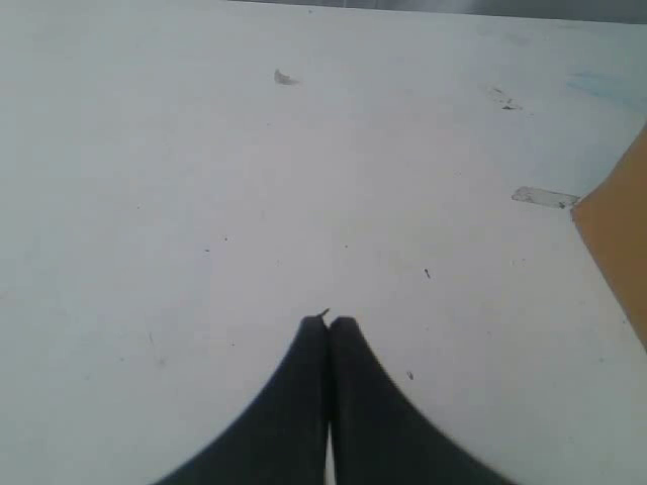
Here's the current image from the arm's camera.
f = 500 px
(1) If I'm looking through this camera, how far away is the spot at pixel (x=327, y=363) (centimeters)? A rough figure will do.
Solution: roughly 9 centimeters
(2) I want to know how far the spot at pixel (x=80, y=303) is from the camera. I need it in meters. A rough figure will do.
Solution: roughly 0.27 meters
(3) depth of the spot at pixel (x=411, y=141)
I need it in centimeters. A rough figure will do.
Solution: roughly 43 centimeters
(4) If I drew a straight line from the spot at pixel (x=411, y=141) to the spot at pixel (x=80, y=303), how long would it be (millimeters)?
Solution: roughly 282 millimeters
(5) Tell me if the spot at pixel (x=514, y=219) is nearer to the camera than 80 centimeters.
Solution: yep
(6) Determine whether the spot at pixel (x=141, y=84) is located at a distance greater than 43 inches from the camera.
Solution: nope
